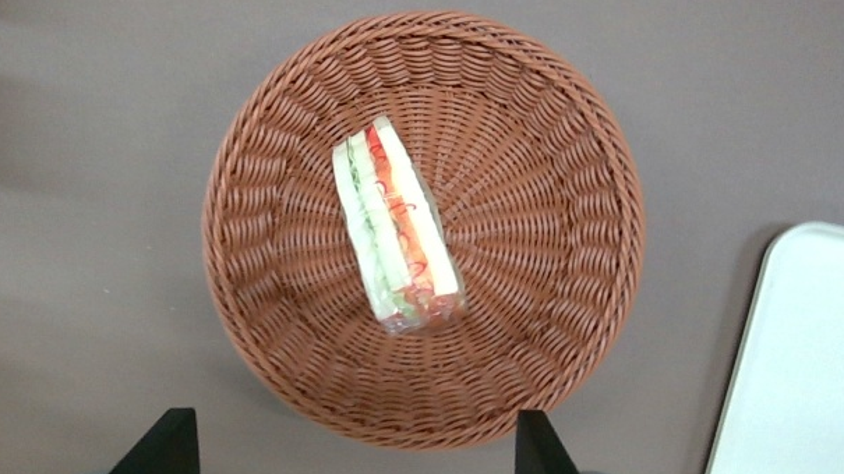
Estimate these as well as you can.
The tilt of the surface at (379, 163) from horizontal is 47 degrees.
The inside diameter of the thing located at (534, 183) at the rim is 27.3 cm.
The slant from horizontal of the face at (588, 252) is 64 degrees.
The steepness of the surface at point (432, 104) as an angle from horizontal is 5 degrees.
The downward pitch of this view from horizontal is 85 degrees.
